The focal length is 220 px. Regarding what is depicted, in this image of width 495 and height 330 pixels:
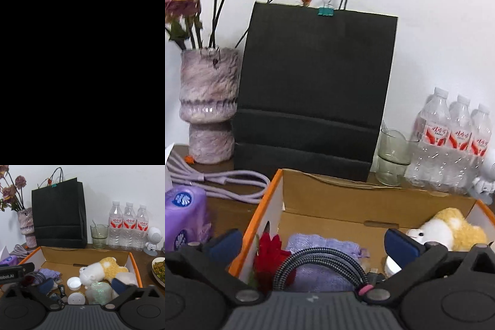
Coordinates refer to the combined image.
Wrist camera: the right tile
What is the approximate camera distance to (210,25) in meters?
0.398

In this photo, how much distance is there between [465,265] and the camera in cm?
7.0

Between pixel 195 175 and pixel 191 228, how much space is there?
18.7cm

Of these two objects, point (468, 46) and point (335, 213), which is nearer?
point (335, 213)

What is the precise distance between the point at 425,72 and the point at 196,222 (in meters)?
0.504

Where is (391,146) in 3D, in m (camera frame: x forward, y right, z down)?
(0.469, 0.132, -0.039)

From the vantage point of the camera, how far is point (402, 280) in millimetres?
67

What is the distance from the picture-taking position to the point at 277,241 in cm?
20.3

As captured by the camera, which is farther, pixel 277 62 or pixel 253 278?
pixel 277 62

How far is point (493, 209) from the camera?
1.477 feet

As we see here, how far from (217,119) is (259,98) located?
0.324ft

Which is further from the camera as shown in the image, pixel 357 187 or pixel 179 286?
pixel 357 187

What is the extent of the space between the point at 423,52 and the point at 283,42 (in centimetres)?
30.1

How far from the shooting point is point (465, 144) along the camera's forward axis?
43.9 centimetres

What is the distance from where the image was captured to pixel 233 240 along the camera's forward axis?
116 mm

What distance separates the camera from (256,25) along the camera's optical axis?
312 mm

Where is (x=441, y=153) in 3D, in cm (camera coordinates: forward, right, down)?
(45.8, 25.1, -2.7)
